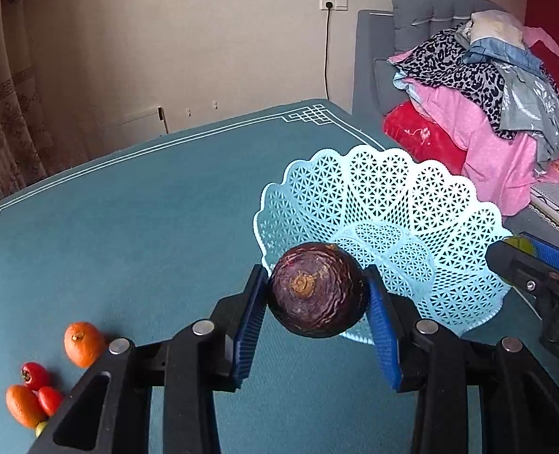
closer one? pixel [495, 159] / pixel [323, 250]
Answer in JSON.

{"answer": "pixel [323, 250]"}

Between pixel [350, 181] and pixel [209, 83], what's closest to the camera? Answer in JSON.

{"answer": "pixel [350, 181]"}

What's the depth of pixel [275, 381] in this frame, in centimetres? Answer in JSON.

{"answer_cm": 19.1}

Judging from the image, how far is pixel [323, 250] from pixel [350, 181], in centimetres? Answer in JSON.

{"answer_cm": 19.9}

